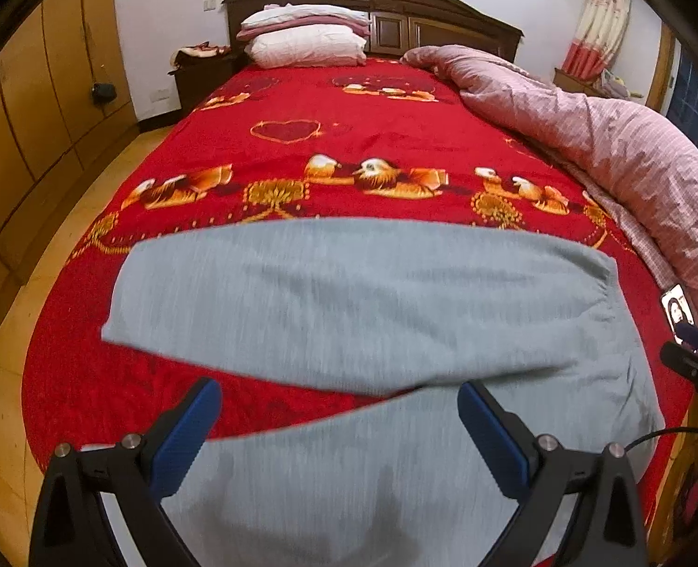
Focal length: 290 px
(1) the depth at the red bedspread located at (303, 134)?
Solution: about 474mm
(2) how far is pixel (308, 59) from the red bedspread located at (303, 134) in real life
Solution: about 935mm
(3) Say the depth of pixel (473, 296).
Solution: about 249mm
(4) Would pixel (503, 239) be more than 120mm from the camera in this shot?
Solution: yes
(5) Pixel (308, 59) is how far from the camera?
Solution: about 1007mm
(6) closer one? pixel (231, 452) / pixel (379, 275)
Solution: pixel (231, 452)
